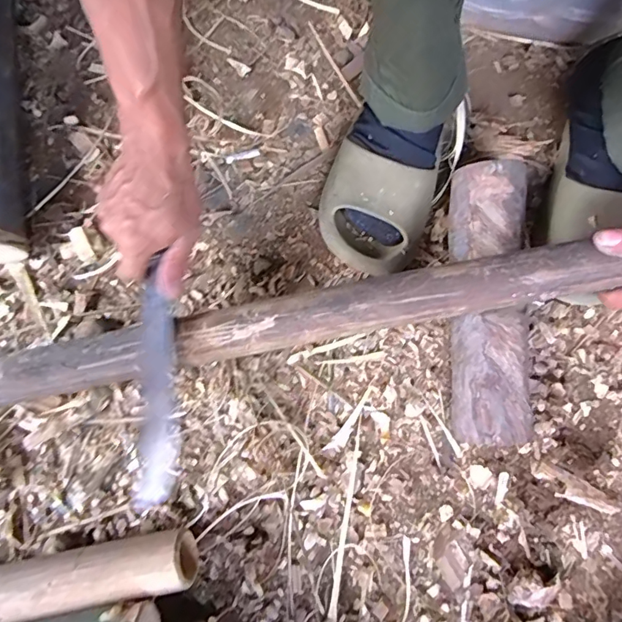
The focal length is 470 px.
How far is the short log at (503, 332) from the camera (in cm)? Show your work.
Edges: (488, 159), (492, 446)
Actual size ≈ 28.5 cm
Size in pixels = sqrt((492 - 488)^2 + (446 - 159)^2) = 287 px
Distance from the camera = focal length * actual size / size in pixels = 470 * 28.5 / 287 = 46.7 cm
